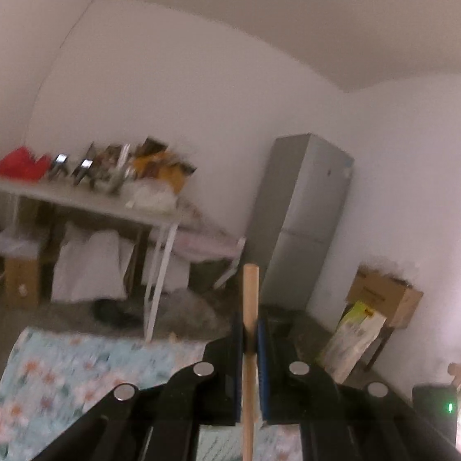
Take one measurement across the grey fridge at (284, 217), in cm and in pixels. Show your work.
Actual span ≈ 77.5 cm
Opposite edges: (254, 209), (333, 232)
Span in the image = √((333 − 254)² + (232 − 209)²) = 82 px
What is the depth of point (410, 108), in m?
1.672
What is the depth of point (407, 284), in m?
1.375
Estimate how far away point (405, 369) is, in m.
1.392
